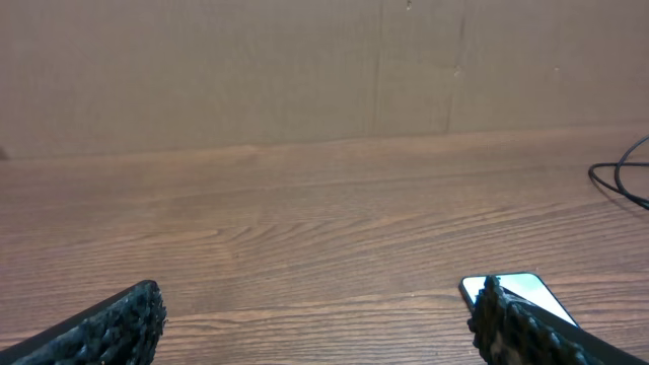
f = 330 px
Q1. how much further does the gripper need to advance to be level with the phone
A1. approx. 0.157 meters

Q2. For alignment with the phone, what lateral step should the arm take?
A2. right: 0.182 meters

